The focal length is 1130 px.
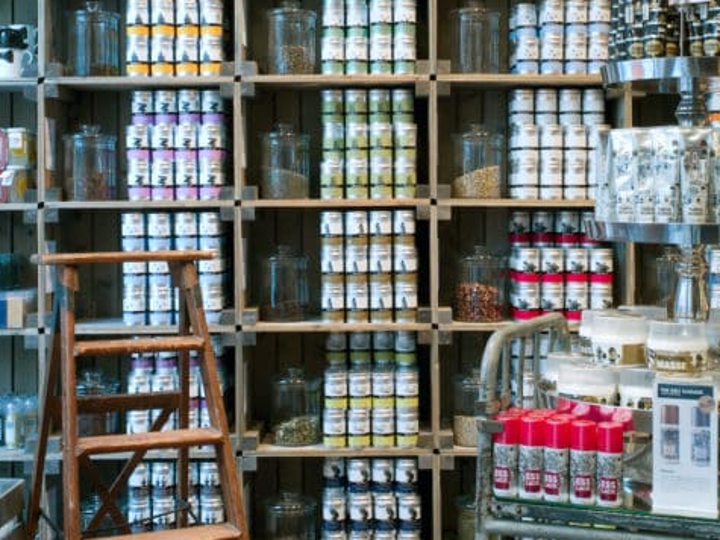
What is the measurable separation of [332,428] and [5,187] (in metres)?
1.46

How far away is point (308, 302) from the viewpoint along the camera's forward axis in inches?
171

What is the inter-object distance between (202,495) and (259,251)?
3.08 ft

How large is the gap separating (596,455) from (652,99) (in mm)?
2524

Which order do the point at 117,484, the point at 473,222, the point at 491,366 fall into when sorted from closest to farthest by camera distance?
the point at 491,366 < the point at 117,484 < the point at 473,222

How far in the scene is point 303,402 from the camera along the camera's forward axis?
14.1ft

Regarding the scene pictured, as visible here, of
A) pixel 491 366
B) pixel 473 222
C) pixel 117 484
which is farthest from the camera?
pixel 473 222

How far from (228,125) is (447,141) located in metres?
0.86

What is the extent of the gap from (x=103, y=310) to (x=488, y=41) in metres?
1.80

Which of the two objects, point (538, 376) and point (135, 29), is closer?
point (538, 376)

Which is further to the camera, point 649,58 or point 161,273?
point 161,273

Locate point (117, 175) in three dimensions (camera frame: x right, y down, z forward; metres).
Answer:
(-0.92, -0.36, 4.34)

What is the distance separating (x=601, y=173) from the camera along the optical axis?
7.27 ft

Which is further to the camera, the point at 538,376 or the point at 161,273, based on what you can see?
the point at 161,273

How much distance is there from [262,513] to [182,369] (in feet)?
2.91

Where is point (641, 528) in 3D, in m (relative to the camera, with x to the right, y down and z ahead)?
(0.48, 0.43, 1.92)

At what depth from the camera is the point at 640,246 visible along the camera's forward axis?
161 inches

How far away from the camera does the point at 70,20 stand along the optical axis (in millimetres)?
4306

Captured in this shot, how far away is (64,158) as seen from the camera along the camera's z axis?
4.23 m

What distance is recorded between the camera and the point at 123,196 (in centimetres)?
431

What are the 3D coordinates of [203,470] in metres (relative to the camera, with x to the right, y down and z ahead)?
(-0.54, 0.70, 4.05)

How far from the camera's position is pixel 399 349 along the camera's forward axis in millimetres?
4070

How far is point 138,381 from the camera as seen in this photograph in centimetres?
406
